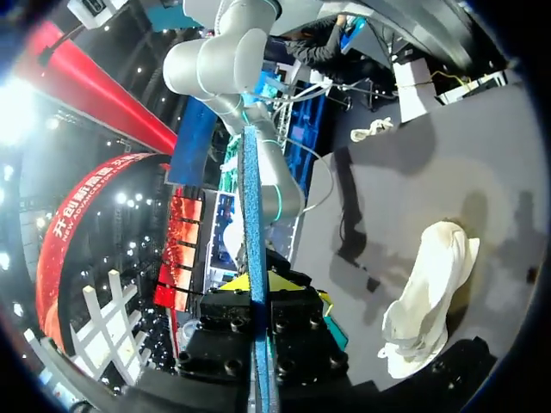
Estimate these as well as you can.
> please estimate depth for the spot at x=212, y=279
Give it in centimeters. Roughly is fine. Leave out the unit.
594
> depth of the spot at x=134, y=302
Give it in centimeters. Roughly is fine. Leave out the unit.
414
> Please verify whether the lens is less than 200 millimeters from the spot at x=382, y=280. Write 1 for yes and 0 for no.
0
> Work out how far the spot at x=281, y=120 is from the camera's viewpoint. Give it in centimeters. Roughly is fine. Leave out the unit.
232
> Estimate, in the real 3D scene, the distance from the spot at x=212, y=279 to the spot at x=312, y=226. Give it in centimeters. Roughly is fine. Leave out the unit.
610
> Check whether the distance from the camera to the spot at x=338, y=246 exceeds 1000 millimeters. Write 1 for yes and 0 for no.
0
